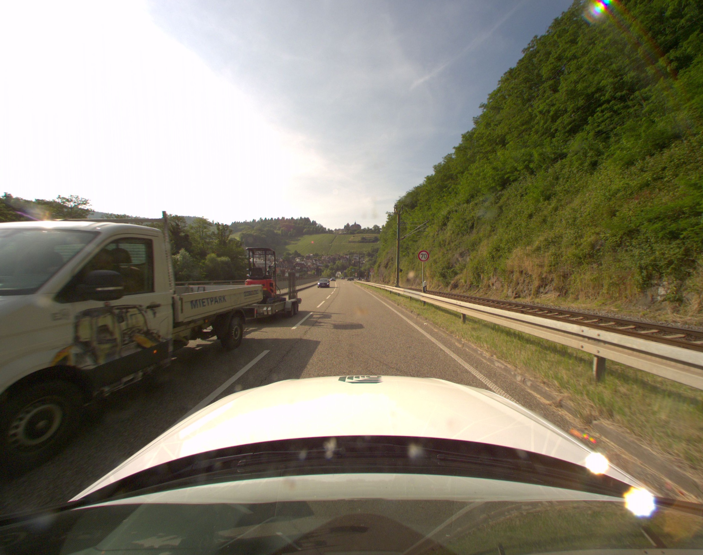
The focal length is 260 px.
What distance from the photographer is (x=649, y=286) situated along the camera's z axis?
1062cm

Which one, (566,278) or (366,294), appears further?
(366,294)

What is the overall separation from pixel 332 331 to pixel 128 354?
15.7 ft

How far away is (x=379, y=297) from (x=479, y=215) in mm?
20230

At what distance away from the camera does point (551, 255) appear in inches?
645

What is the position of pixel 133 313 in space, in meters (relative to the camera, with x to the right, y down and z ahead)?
(-2.71, 0.45, 3.19)

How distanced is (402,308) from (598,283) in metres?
10.1

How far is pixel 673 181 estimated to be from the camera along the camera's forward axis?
11.0 m

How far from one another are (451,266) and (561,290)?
1712cm

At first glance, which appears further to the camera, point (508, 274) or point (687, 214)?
point (508, 274)

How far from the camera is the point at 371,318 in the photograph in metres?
9.77

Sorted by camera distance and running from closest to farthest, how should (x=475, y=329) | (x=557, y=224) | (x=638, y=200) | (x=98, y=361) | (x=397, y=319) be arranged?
(x=98, y=361) < (x=475, y=329) < (x=397, y=319) < (x=638, y=200) < (x=557, y=224)

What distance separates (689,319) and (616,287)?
3.62 m

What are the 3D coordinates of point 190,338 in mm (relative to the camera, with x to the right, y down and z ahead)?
(-2637, 987, 4175)

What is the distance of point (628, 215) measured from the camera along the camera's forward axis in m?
12.0

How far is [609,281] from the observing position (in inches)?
497

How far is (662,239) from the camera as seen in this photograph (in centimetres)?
1067

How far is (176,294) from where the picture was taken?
3790mm

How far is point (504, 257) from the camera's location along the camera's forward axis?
20.5m

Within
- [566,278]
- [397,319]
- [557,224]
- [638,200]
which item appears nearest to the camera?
[397,319]

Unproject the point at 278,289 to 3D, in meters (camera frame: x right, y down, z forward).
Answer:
(-3.31, 0.56, 11.16)

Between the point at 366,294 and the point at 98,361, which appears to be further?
the point at 366,294

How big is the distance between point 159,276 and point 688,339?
446 inches
